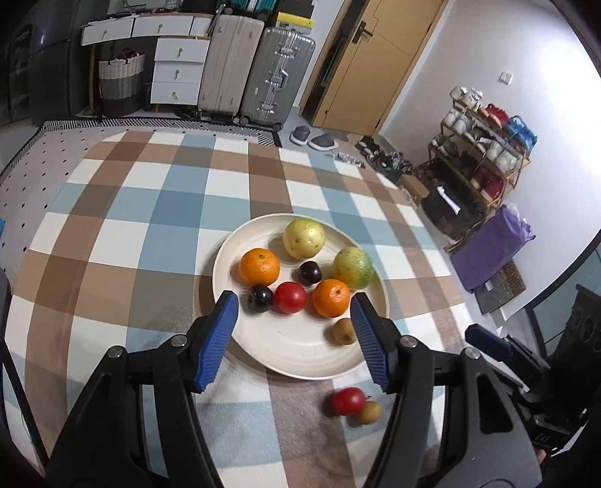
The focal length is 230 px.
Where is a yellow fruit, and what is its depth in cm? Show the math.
Position in the image: (303, 238)
Edge pixels: (282, 235), (325, 243)
Apparent span = sqrt((325 - 282)^2 + (243 - 235)^2) = 44 px
Actual span ≈ 4.9 cm
Distance from the camera = focal length * actual span / apparent span = 230 * 4.9 / 44 = 25.6 cm
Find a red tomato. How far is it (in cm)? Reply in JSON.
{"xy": [290, 297], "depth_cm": 21.5}
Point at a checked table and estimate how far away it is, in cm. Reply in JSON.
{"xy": [158, 210], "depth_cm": 25.9}
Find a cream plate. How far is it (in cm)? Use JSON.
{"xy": [293, 349], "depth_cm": 20.6}
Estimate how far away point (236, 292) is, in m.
0.224
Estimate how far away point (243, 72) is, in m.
1.195
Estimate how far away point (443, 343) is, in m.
0.270
